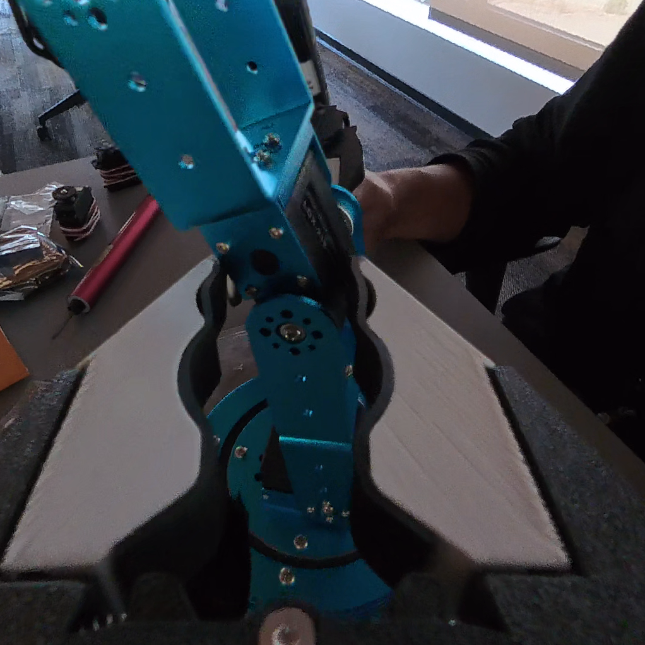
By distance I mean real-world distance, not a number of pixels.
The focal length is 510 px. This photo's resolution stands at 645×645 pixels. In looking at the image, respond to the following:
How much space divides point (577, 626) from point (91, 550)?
0.057 metres

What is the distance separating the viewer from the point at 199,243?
47.4 cm

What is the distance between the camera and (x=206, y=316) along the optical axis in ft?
0.345

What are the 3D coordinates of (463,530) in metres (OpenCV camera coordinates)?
(0.018, 0.027, 0.068)

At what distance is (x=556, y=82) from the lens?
180.6 centimetres

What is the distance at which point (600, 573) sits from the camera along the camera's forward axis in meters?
0.065

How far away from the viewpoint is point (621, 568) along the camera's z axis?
6.5cm

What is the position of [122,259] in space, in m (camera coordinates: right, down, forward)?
(-0.180, -0.058, 0.441)

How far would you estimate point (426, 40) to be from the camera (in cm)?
224.6

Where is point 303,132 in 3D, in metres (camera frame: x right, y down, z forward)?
(-0.006, -0.049, 0.128)

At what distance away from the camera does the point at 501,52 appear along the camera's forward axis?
6.634ft

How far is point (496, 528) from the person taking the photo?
0.068 meters

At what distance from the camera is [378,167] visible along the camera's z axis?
6.689 ft
